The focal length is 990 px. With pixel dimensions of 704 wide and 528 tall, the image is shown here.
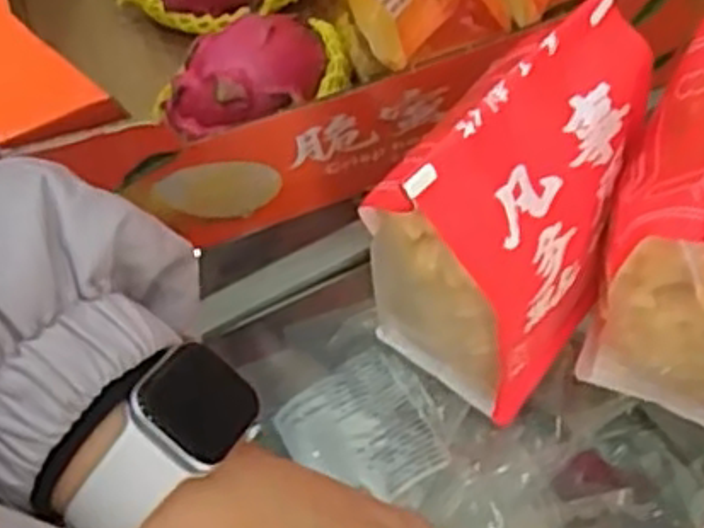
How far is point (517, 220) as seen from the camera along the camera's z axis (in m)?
0.453

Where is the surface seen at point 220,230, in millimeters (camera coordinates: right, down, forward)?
(-83, -22, 631)

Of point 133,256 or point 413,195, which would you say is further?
point 413,195

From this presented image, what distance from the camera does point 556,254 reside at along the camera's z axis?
477mm

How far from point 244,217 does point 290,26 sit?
126 millimetres

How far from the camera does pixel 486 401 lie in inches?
23.31

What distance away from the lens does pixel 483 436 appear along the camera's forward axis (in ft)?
2.350

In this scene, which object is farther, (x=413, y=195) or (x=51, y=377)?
(x=413, y=195)

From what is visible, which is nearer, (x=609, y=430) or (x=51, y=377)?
(x=51, y=377)

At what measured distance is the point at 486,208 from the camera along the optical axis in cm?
44.3

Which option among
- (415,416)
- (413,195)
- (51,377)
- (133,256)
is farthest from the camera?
(415,416)

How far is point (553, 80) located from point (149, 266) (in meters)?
0.209

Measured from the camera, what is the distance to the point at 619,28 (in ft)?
1.510

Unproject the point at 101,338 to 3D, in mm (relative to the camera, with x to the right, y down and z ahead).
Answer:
(-77, 22, 309)

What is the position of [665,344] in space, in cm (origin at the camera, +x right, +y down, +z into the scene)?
(15.9, 4.0, 50.8)

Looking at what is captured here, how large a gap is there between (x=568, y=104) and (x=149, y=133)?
0.214 metres

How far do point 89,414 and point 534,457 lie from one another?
45.4 cm

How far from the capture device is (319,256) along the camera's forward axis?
2.105 ft

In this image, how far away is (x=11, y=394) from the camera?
11.54 inches

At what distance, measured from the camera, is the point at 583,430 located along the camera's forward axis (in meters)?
0.734

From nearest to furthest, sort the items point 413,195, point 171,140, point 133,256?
point 133,256, point 413,195, point 171,140

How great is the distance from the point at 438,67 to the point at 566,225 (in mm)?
135

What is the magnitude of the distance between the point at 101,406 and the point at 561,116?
25.4 cm
